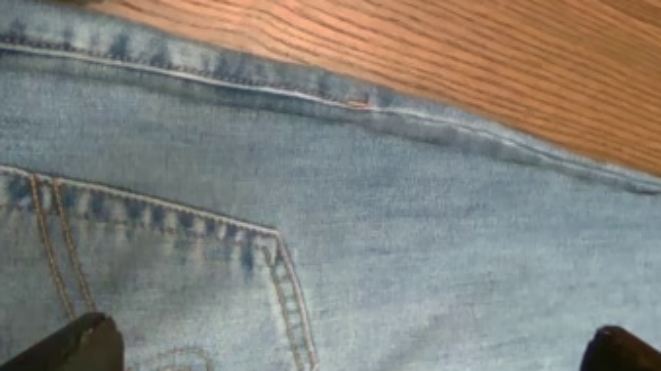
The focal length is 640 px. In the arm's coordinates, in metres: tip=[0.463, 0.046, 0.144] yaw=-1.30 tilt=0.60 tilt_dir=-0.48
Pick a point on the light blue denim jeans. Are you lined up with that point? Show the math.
Light blue denim jeans: at (18, 163)
Spot straight below the gripper: (186, 209)
Gap right in the picture ≈ -0.052 m
Gap up in the picture ≈ 0.019 m
Picture right, in the arm's axes = (cos(yaw), sin(yaw)) = (cos(-1.30), sin(-1.30)) = (0.267, -0.964)
Picture up, in the arm's axes = (-sin(yaw), cos(yaw)) = (0.964, 0.267)
Move = gap right * picture right + gap up * picture up = -0.052 * (0.267, -0.964) + 0.019 * (0.964, 0.267) = (0.004, 0.055) m
Target = tip + move = (0.463, 0.046) + (0.004, 0.055) = (0.467, 0.101) m
Length of the move = sqrt(0.004^2 + 0.055^2) = 0.055 m
Lined up (within 0.02 m)? 0.055 >= 0.02, so no
